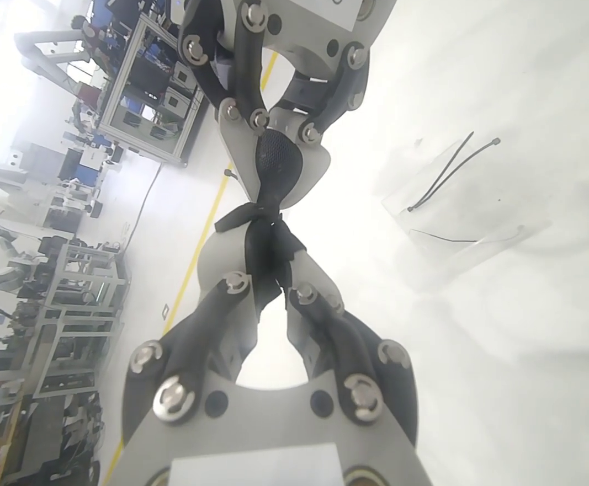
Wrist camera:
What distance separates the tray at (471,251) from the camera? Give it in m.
I'd say 0.258 m.

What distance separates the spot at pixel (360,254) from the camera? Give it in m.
I'd say 0.339 m.

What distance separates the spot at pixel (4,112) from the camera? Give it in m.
I'd say 4.239 m.

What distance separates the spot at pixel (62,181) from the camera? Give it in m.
I'd say 4.988 m.

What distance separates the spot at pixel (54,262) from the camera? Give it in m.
I'd say 3.048 m.

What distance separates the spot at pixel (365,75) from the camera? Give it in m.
I'd say 0.112 m.

